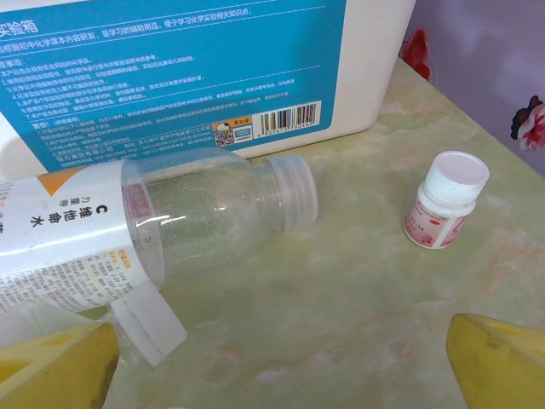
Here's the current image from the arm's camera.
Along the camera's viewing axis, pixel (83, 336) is 81 mm out.
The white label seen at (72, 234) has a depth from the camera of 130 mm.
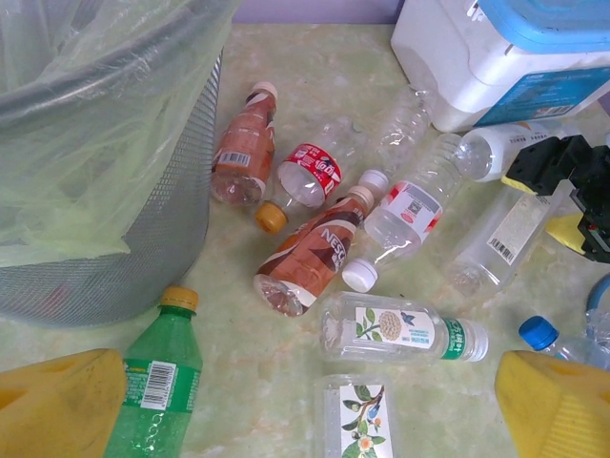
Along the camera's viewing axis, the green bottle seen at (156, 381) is 266 mm out.
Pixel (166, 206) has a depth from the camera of 208 mm.
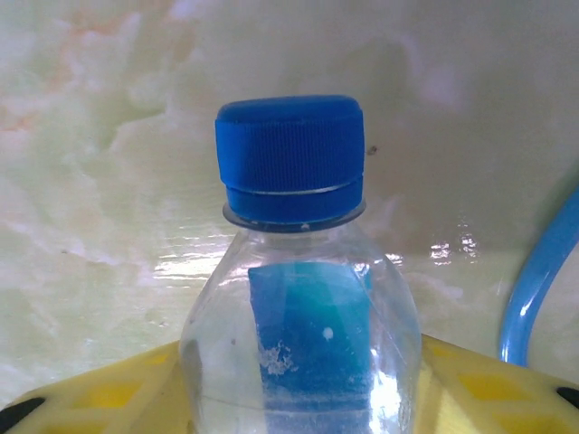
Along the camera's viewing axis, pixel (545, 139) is 100 mm out.
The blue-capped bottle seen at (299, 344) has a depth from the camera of 72 mm.
